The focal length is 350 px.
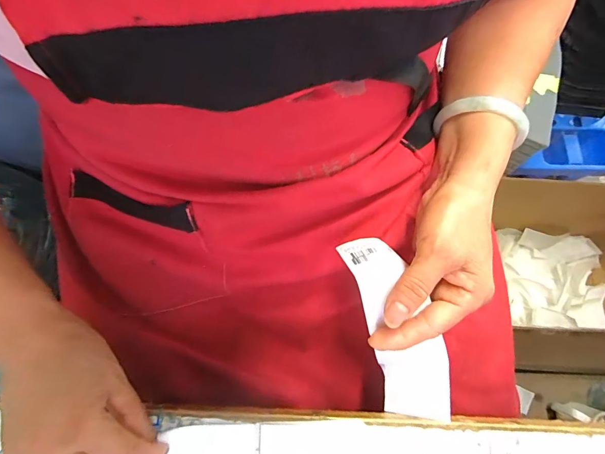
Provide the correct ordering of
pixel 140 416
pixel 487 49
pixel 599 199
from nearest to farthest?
pixel 140 416, pixel 487 49, pixel 599 199

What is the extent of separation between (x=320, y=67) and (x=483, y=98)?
0.494 feet

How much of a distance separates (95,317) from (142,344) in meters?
0.05

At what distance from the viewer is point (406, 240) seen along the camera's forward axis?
0.32 m

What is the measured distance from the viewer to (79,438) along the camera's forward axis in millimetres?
209

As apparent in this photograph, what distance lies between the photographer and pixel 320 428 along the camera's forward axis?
0.28 metres

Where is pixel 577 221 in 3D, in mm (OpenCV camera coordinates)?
(733, -16, 967)

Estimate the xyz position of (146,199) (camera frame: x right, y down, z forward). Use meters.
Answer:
(-0.118, -0.021, 0.257)

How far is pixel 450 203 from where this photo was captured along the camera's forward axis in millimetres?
247

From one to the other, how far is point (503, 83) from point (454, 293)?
172mm

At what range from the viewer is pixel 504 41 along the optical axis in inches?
11.31

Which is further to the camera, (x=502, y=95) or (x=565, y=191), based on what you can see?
(x=565, y=191)

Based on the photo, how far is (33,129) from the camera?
61.4 centimetres

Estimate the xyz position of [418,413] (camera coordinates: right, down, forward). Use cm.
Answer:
(9.6, 15.6, 29.8)

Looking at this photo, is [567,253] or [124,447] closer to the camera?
[124,447]

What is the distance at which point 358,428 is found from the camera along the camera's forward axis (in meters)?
0.28

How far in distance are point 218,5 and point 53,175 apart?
26.0 cm

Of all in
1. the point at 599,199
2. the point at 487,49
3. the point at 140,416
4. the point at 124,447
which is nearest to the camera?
the point at 124,447

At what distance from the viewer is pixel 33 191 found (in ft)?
2.27

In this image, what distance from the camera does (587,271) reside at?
102.0 cm

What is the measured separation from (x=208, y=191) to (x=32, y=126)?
1.882ft

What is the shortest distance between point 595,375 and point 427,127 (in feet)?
3.09

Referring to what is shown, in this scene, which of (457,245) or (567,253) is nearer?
(457,245)
